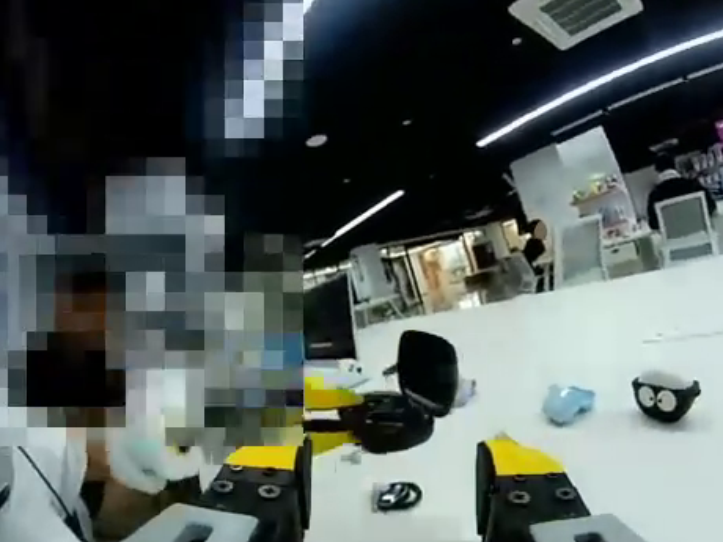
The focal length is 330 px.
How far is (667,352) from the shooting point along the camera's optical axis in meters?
0.29

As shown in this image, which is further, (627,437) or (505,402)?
(505,402)

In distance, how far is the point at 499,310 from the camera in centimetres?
109.2

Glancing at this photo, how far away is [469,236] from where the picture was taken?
504.7 cm

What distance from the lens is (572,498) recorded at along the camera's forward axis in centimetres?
5.6

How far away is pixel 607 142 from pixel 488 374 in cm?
398.6

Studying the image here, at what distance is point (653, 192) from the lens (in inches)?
67.79

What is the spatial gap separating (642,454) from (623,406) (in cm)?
9.3

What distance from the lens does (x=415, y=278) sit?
16.811 feet

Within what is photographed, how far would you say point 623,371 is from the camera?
313mm

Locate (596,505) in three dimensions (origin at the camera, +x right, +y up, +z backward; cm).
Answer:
(16.0, -16.5, -14.4)

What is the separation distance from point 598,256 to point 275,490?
78.29 inches

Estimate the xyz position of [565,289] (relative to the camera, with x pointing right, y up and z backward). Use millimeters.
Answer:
(706, -61, -1002)

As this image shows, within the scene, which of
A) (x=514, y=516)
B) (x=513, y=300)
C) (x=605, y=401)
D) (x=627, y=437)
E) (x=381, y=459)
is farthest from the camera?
(x=513, y=300)

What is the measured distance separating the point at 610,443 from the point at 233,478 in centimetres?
29.8

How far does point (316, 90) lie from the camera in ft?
8.23

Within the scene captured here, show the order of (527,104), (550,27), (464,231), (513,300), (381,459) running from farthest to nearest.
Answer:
(464,231)
(527,104)
(550,27)
(513,300)
(381,459)

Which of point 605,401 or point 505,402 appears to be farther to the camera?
point 505,402

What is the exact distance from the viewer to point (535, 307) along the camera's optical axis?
927 mm

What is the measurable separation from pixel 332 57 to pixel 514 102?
2201mm

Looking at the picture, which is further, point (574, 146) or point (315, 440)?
point (574, 146)

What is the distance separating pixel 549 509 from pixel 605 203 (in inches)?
162.88

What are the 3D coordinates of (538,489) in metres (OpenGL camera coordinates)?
(0.045, -0.057, -0.064)
